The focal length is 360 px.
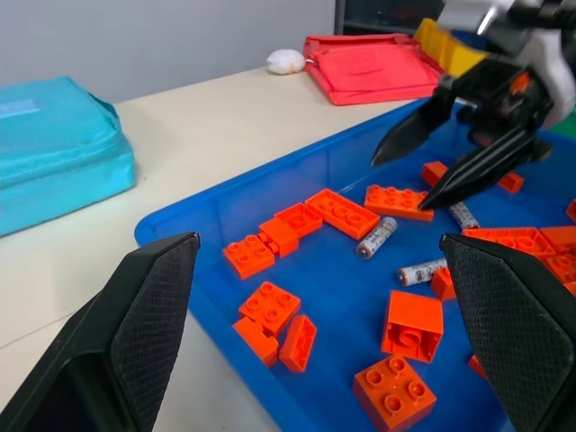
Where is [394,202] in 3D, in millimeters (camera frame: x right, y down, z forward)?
(93, -13, 307)

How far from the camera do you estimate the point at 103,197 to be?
348 millimetres

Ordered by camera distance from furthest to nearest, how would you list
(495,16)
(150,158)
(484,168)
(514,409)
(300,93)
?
(300,93) → (150,158) → (484,168) → (495,16) → (514,409)

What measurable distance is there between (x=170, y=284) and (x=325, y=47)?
0.752m

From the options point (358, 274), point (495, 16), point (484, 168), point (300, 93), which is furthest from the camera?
point (300, 93)

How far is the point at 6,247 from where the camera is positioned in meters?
0.300

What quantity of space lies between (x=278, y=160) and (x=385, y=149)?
8.8cm

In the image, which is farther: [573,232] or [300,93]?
[300,93]

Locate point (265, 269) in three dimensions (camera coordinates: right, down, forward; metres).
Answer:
(-0.016, 0.040, 0.267)

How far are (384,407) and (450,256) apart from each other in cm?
10.8

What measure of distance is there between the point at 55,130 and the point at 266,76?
39.7 centimetres

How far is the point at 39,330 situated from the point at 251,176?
180 millimetres

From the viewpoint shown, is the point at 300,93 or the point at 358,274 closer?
the point at 358,274

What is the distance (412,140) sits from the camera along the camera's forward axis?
29.0 cm

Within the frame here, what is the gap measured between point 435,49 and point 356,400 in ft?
2.050

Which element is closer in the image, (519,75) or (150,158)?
(519,75)

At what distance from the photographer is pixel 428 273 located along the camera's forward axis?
246 millimetres

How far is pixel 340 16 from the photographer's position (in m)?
0.933

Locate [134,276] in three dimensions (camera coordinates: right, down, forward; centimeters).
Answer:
(-3.1, 1.2, 7.0)

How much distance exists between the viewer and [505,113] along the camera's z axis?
22.1 cm

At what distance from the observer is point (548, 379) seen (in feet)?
0.198

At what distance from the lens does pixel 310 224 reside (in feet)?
0.935

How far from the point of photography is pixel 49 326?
0.240 meters
